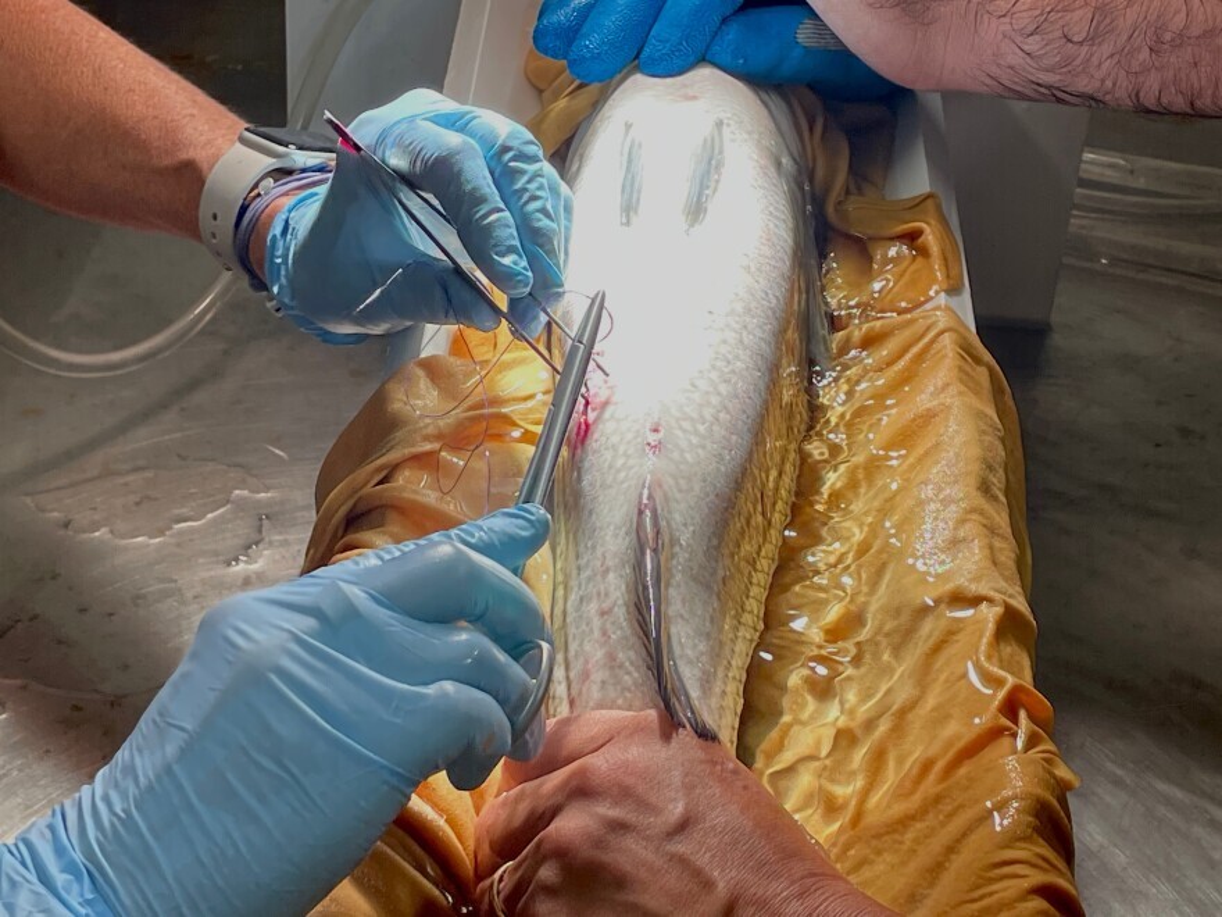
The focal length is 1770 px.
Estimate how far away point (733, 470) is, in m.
0.741
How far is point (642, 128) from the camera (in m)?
0.891
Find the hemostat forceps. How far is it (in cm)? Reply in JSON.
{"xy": [551, 457], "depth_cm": 66.0}
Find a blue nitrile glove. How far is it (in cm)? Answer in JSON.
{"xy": [386, 242], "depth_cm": 73.8}
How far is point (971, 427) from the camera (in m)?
0.786
